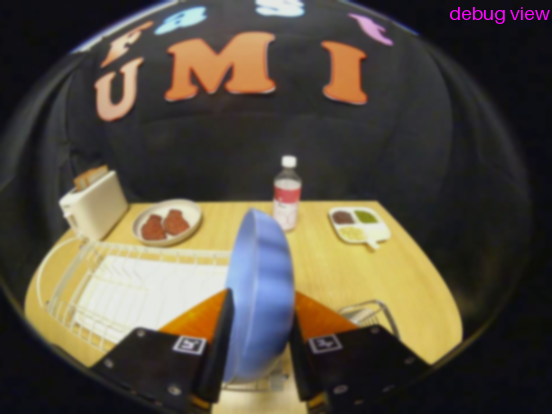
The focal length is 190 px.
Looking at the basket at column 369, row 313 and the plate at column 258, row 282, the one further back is the basket.
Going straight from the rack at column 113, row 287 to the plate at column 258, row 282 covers 364 millimeters.
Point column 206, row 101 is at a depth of 463 millimeters.
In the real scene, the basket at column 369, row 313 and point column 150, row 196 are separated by 816 millimeters, point to point.
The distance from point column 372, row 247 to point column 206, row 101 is 647 millimeters.
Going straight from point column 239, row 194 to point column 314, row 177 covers 266 millimeters.
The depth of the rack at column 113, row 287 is 230 millimeters.
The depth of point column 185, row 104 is 458 millimeters.
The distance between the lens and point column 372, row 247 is 389 millimeters.
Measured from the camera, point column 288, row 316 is 84 millimeters away.
